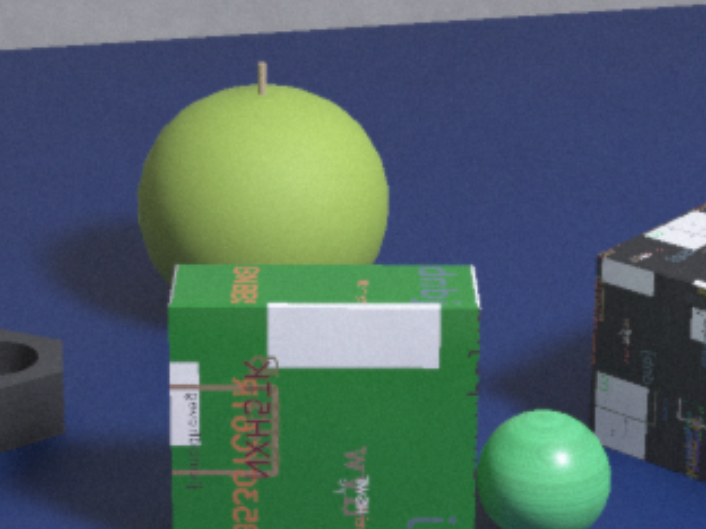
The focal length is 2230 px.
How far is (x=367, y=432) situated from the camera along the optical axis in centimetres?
57.7

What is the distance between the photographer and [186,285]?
574 millimetres

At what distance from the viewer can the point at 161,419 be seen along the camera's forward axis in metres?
0.668

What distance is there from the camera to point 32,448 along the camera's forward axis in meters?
0.649

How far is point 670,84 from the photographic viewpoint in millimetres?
985

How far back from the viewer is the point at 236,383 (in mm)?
571

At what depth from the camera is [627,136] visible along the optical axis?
91.8 cm

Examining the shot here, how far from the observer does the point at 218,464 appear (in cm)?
58.0
